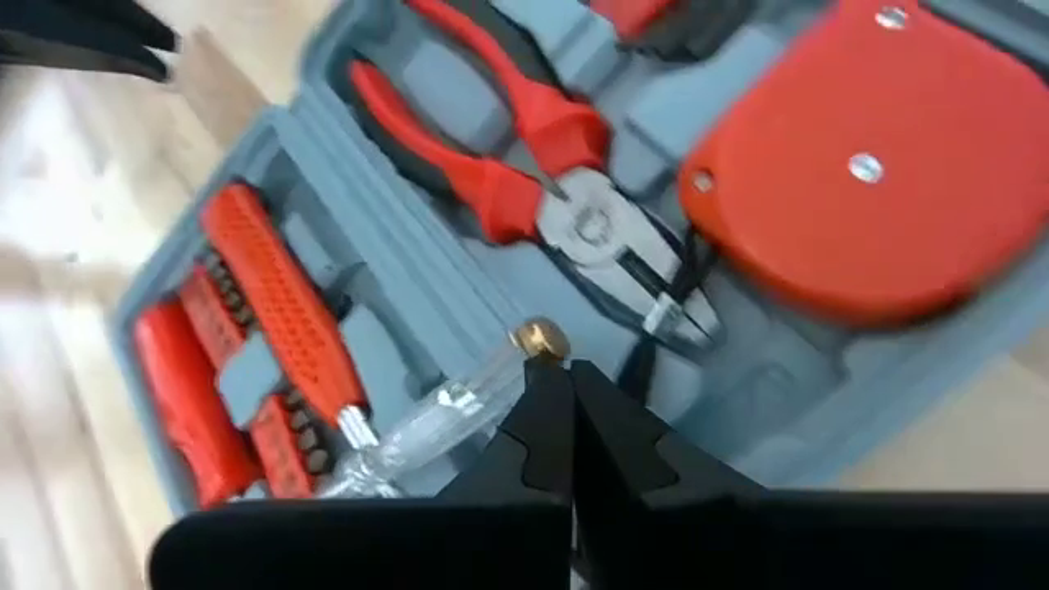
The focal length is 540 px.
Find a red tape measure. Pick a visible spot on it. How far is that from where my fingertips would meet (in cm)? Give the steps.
Where the fingertips would meet: pixel (573, 387), depth ≈ 10.9 cm
Red tape measure: pixel (879, 156), depth ≈ 10.2 cm
Ahead = object depth - fingertip depth = 10.2 - 10.9 = -0.7 cm
Right of the fingertips ≈ 5.8 cm
Down from the fingertips ≈ -4.5 cm
Straight-line distance = √(ahead² + right² + down²) = √((-0.7)² + 5.8² + (-4.5)²) = 7.4 cm
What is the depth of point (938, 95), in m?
0.099
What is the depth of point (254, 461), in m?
0.178
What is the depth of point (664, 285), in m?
0.122
